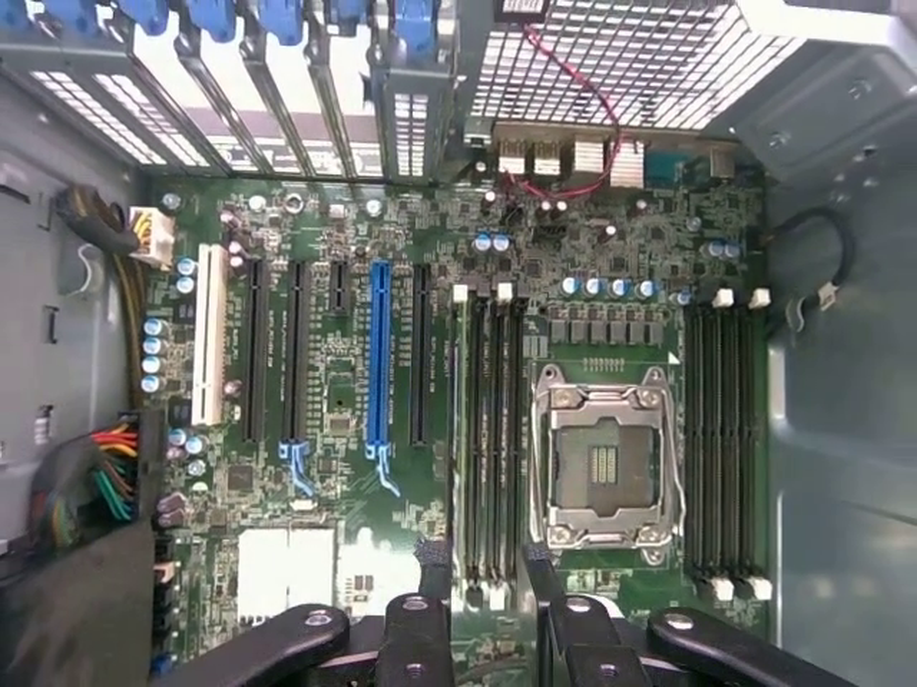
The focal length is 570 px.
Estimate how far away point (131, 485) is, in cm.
25.2
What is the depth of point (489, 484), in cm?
28.6
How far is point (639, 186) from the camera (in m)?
0.273
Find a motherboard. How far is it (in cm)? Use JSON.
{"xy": [489, 371], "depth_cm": 28.9}
